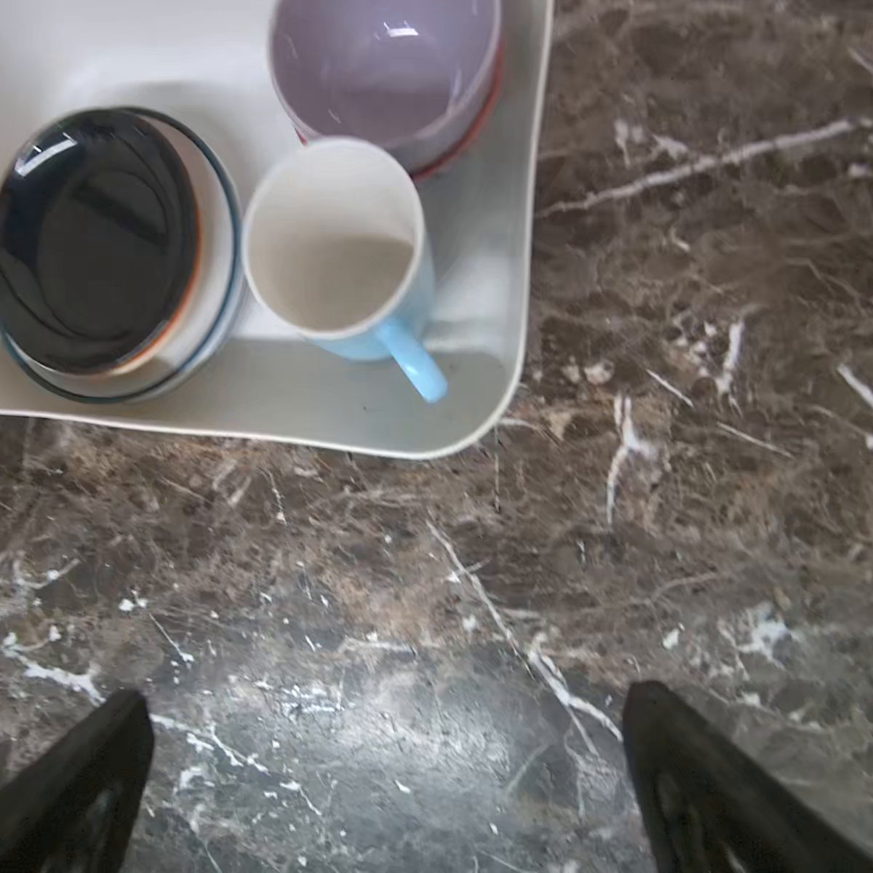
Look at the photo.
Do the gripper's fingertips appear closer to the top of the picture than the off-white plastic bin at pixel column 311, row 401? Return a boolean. false
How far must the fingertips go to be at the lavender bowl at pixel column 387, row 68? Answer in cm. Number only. 30.2
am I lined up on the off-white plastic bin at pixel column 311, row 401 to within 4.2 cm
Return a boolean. false
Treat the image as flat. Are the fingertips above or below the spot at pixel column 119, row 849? above
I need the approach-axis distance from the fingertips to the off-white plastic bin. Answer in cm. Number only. 23.3
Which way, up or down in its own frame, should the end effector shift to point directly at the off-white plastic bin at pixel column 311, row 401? down
